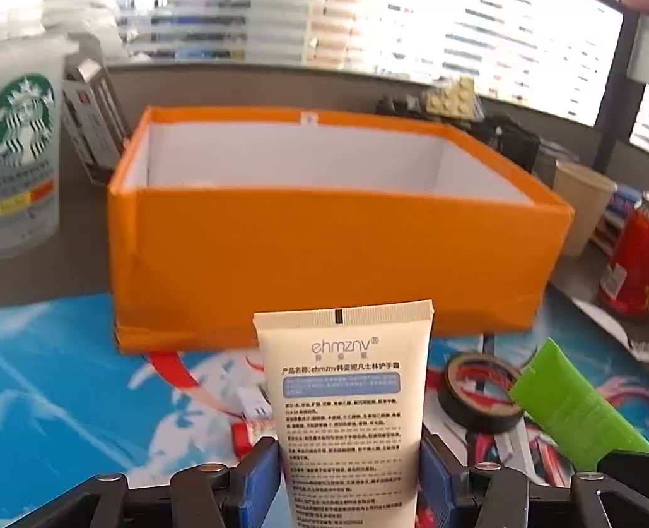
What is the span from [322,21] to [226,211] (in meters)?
0.37

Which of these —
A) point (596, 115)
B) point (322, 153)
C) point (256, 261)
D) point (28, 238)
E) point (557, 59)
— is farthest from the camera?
point (596, 115)

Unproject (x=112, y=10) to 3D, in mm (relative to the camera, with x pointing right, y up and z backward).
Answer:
(-231, 283, -424)

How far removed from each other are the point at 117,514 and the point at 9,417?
191mm

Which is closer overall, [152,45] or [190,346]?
[190,346]

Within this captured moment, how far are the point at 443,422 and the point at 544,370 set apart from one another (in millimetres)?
75

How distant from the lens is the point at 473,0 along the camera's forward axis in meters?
0.52

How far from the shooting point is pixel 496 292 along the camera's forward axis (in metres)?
0.30

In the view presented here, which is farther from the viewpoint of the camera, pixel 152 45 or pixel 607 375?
pixel 152 45

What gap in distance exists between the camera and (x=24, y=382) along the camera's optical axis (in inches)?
9.00

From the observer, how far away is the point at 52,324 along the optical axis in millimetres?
275

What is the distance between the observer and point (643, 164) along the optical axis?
602 millimetres

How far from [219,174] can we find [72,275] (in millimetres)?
158

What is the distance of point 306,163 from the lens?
431 millimetres

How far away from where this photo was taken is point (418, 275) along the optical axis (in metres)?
0.28

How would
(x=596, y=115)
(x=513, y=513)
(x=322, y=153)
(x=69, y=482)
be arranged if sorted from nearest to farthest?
(x=513, y=513)
(x=69, y=482)
(x=322, y=153)
(x=596, y=115)

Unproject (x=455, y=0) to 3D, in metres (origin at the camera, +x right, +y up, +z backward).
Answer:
(0.155, 0.339, -0.515)

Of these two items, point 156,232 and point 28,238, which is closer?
point 156,232

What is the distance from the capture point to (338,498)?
0.12 m

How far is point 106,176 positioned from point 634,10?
78.8 cm

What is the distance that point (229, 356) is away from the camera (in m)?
0.27

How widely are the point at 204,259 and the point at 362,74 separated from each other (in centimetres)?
38.6

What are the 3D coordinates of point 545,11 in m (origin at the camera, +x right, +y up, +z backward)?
(0.296, 0.367, -0.541)
